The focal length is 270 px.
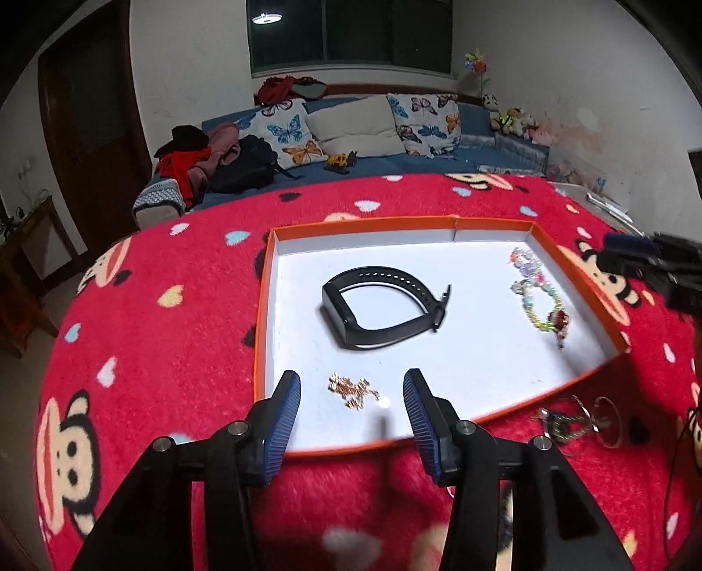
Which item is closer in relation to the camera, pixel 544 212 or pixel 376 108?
pixel 544 212

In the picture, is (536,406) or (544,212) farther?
(544,212)

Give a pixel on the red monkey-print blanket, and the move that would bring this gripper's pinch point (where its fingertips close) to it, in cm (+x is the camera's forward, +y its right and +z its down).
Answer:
[167, 334], offset (6.5, -16.1, -0.9)

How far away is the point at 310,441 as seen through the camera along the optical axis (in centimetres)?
14.2

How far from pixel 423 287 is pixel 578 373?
0.523 feet

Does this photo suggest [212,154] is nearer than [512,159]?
Yes

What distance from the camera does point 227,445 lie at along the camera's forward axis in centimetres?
6.7

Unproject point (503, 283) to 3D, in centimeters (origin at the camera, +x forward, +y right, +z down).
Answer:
(23.1, 14.5, -2.1)

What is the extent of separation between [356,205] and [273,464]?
0.311 m

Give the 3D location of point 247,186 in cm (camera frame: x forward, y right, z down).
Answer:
(111.9, -49.3, -56.4)

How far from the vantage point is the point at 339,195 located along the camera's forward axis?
34.9 centimetres

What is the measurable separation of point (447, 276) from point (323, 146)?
1538 millimetres

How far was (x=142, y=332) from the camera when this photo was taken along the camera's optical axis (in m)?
0.195

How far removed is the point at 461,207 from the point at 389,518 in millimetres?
358

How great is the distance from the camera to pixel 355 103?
134.4 cm

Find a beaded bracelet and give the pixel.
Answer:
(538, 292)

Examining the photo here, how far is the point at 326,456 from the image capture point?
13.8 cm

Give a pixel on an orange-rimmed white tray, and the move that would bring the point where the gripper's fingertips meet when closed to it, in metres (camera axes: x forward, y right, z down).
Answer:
[395,223], offset (0.119, 0.042, -0.114)

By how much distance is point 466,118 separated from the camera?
1.632m

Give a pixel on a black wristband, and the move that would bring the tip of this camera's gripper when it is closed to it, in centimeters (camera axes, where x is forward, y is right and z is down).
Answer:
(382, 308), offset (7.9, 2.4, -3.3)

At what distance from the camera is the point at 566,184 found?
0.506 metres
